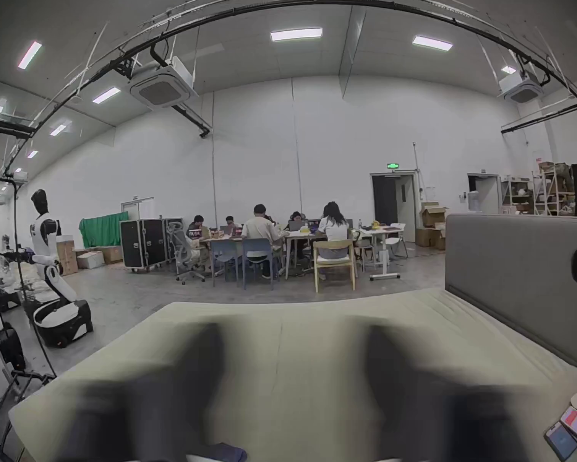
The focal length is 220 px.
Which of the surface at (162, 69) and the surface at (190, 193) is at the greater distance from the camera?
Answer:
The surface at (190, 193).
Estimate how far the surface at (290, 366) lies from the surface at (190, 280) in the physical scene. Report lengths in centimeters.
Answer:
373 centimeters.
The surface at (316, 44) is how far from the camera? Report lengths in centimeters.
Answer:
421 centimeters.
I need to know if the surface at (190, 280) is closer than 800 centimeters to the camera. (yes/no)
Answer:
Yes.
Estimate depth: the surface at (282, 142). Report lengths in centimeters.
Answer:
599 centimeters.
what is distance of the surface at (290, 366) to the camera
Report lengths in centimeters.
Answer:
74 centimeters.
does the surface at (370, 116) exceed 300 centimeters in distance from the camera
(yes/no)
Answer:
Yes.
